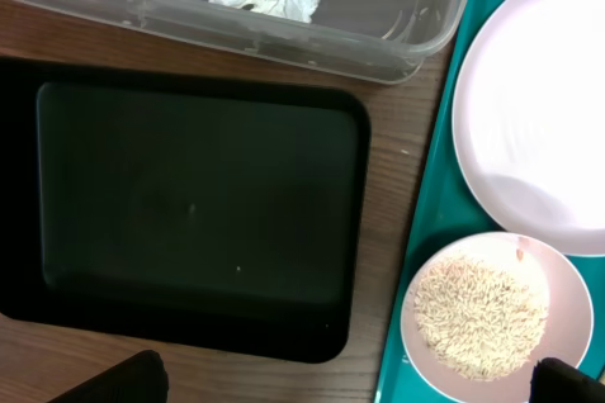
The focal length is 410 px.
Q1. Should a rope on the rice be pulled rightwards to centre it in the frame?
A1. no

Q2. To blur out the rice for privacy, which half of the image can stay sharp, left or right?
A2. left

